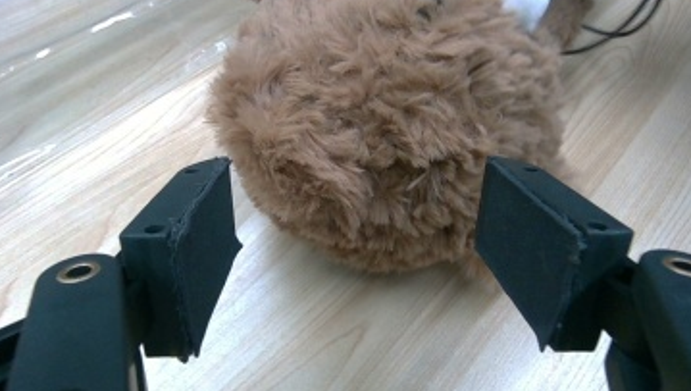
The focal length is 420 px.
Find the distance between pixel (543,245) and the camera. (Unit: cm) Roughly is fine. 9
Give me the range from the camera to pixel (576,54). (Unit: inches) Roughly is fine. 11
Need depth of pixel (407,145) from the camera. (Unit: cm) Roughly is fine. 15
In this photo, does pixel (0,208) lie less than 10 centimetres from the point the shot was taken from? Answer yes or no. No
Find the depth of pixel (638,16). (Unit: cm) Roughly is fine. 31
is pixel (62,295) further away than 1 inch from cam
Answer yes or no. Yes
